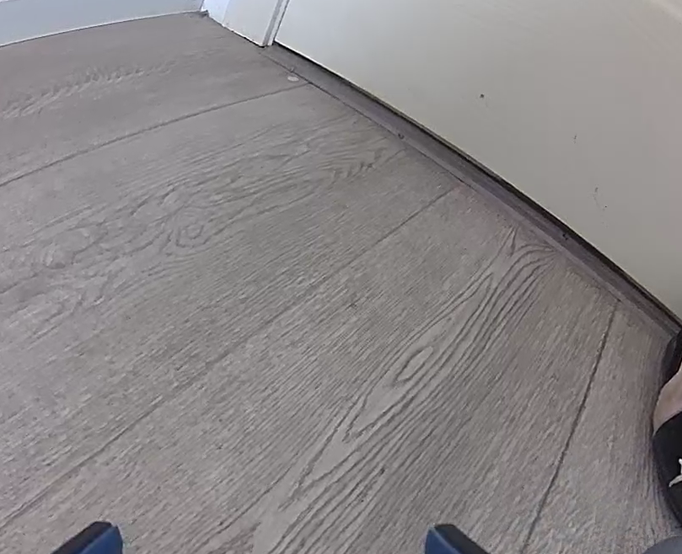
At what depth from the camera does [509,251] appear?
55.9 cm

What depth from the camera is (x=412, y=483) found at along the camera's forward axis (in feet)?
1.057

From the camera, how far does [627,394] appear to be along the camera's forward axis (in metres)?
0.474

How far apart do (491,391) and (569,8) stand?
0.372 meters

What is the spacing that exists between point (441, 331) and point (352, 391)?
102mm

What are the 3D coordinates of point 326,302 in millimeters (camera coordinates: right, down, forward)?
(-9, 17, 405)

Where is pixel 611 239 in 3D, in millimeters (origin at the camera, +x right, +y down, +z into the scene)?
(272, -45, 592)

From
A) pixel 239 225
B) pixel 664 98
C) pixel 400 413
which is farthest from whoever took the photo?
pixel 664 98

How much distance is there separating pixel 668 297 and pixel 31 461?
58.1cm

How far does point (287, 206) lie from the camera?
46.9 cm

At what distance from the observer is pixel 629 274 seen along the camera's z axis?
1.948 ft

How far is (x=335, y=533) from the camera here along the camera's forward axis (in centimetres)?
28.1

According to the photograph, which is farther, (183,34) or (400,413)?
(183,34)

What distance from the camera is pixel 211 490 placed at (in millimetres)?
273

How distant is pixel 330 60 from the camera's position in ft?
2.206

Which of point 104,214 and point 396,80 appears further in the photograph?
point 396,80

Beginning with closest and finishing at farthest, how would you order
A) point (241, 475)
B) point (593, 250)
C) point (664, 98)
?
1. point (241, 475)
2. point (664, 98)
3. point (593, 250)

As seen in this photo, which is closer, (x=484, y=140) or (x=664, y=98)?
(x=664, y=98)

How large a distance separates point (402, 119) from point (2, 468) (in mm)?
536

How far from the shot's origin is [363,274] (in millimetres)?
443

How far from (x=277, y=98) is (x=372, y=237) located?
0.212 metres

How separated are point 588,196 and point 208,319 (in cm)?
41.3

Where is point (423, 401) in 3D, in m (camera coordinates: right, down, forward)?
(0.051, 0.074, 0.372)
